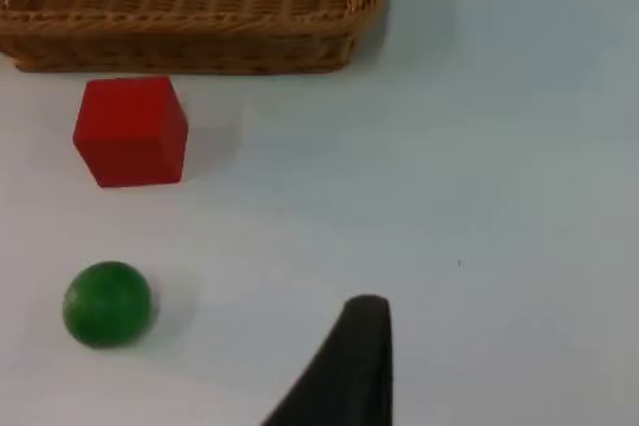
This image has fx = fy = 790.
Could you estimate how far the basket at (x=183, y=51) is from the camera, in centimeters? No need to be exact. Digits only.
53
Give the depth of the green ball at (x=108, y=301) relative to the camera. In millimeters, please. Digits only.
404
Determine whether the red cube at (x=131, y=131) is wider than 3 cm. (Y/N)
Y
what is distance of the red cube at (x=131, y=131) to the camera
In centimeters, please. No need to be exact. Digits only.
46
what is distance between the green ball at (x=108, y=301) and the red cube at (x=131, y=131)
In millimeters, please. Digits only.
103
